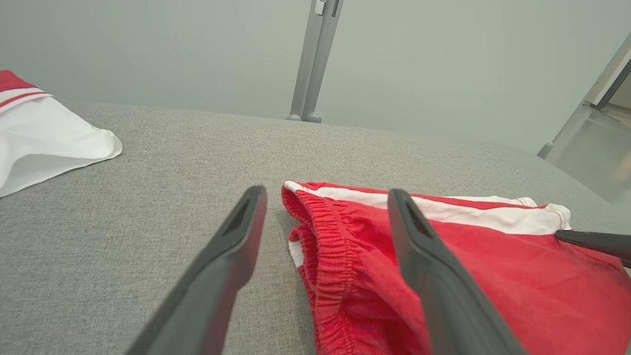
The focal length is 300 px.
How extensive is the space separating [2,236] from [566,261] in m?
0.42

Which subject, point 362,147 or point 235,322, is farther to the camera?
point 362,147

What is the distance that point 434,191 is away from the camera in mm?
324

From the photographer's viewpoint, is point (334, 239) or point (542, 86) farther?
point (542, 86)

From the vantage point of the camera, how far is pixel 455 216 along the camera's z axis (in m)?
0.26

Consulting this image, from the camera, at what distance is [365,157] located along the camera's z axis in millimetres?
356

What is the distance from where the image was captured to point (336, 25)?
2.090 ft

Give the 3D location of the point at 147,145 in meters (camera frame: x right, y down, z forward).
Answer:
(-0.155, -0.030, 0.275)

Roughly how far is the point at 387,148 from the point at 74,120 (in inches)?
13.44

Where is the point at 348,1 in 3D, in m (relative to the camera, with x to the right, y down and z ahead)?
(0.068, -0.363, 0.616)

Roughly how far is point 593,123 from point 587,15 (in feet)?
10.29

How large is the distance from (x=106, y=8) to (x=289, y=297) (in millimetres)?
596

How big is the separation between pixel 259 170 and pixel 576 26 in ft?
3.30

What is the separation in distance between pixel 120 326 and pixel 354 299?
12.0 cm

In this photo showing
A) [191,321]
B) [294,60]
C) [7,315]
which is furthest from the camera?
[294,60]

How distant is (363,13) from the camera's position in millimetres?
638

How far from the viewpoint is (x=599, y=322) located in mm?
208

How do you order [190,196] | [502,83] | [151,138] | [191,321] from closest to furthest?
[191,321]
[190,196]
[151,138]
[502,83]

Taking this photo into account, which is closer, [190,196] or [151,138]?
[190,196]

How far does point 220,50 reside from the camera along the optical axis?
59.2 centimetres

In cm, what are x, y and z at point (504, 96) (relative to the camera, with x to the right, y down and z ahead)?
(55.5, -24.0, 87.4)

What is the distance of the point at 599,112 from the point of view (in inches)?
139.08

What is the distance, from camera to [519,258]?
24.3 centimetres
